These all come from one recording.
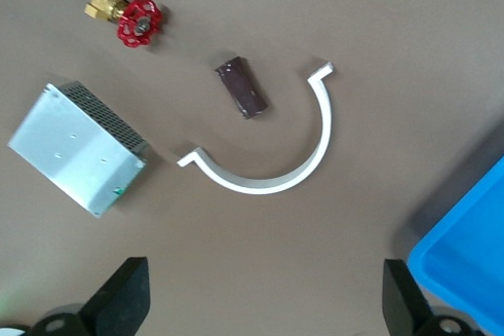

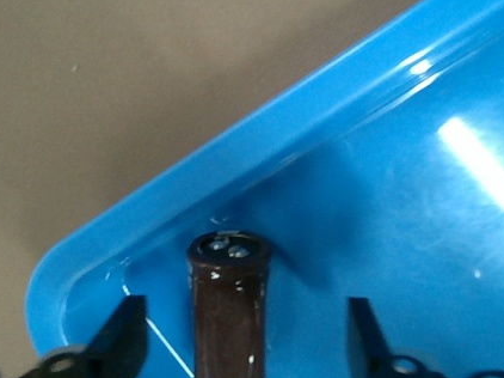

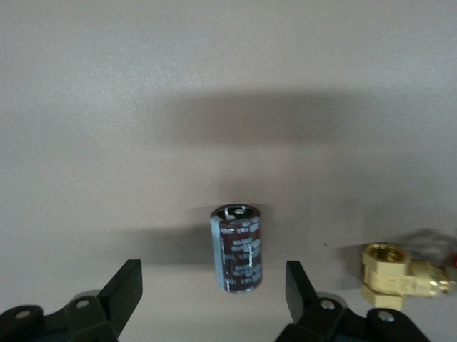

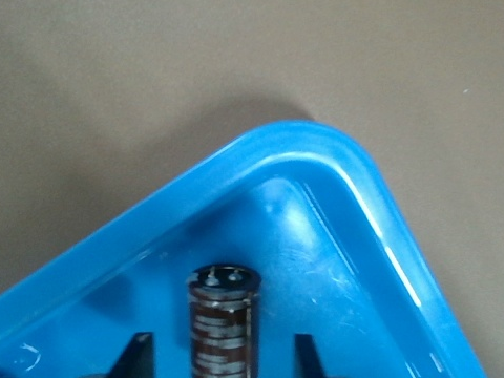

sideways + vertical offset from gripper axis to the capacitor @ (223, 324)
Right by 0.2 centimetres / up by 2.4 centimetres
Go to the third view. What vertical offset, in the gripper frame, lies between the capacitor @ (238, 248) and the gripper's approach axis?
Up by 2.0 centimetres
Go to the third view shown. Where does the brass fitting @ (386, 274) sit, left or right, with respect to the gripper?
Right
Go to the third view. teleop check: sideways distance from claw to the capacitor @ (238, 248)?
Right by 1.5 centimetres
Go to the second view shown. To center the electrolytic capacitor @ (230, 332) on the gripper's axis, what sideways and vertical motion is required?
Left by 0.5 centimetres / up by 0.5 centimetres
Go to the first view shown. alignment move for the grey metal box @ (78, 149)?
Left by 22.3 centimetres / up by 1.7 centimetres
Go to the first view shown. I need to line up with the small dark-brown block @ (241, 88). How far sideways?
Left by 4.0 centimetres
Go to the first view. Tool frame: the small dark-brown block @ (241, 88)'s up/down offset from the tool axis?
Up by 8.2 centimetres
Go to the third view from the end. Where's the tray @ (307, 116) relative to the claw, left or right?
Right
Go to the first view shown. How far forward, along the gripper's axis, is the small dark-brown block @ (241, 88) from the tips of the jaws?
25.2 centimetres
